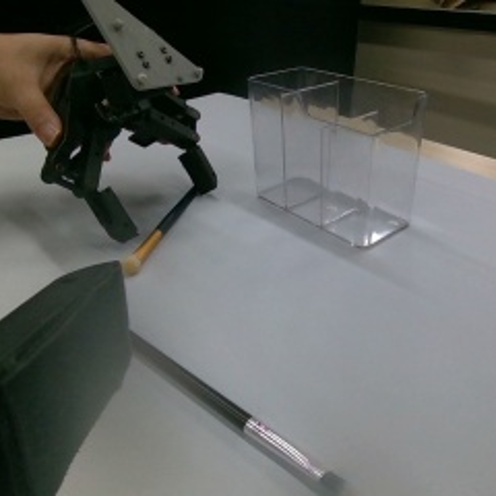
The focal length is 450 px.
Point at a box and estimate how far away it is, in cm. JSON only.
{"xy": [360, 135], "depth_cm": 27.7}
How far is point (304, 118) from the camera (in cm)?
30.9
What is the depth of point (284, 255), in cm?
31.5
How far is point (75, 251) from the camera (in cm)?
32.5
